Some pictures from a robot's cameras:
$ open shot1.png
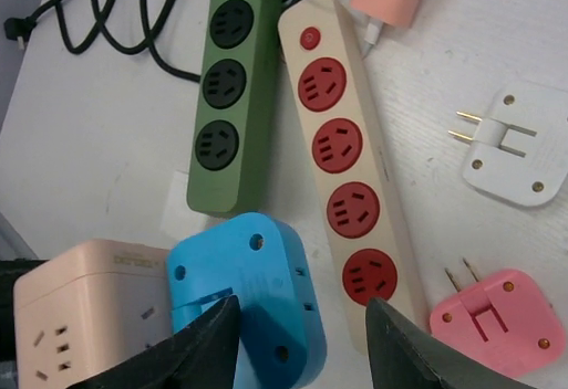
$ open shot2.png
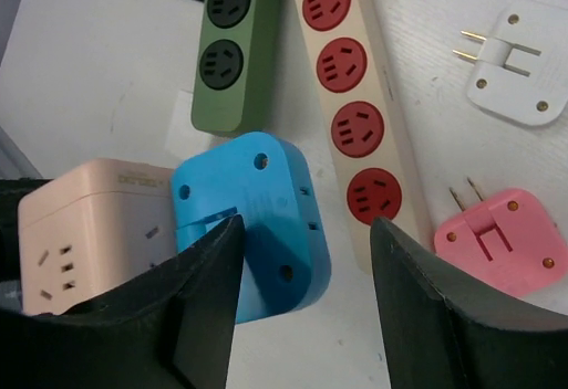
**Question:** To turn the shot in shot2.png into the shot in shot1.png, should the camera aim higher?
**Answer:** Yes

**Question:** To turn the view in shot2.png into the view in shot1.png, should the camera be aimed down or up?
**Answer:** Up

